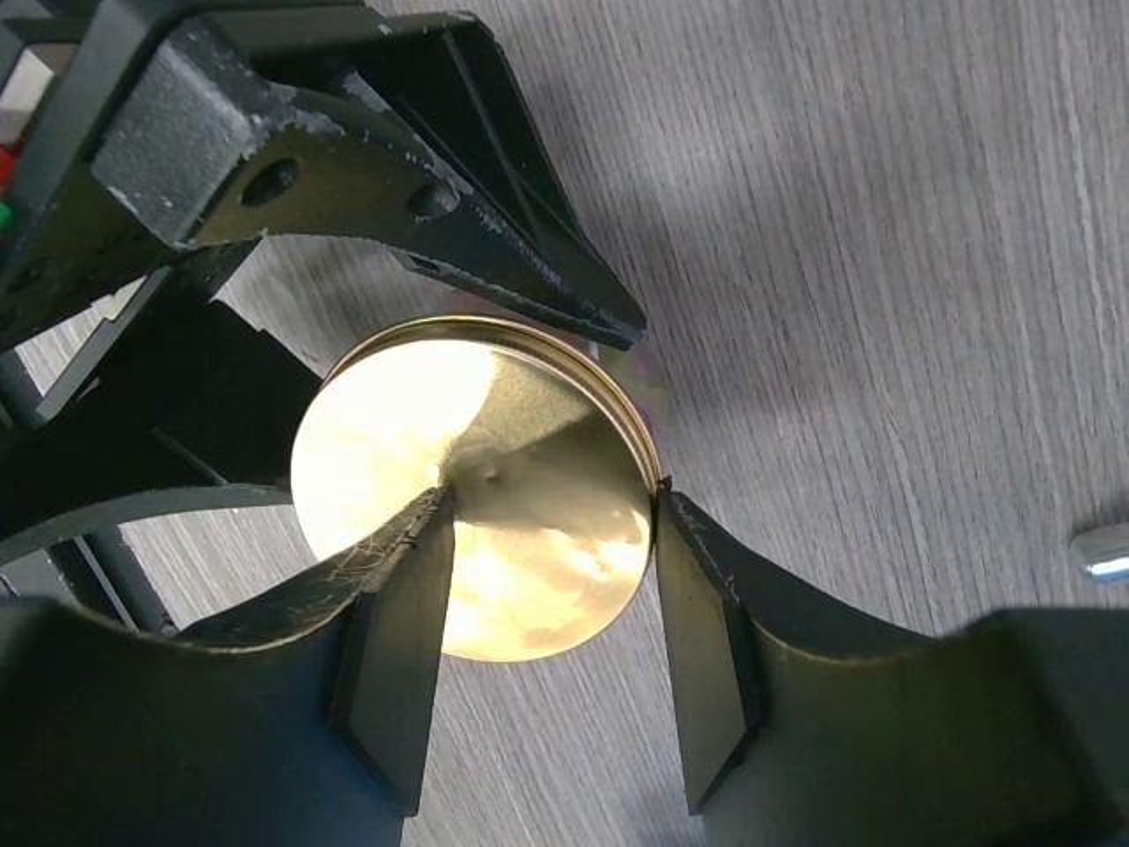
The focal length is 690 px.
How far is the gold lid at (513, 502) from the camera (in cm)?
14.6
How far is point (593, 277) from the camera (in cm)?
15.7
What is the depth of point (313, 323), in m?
0.22
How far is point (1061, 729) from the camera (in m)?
0.03
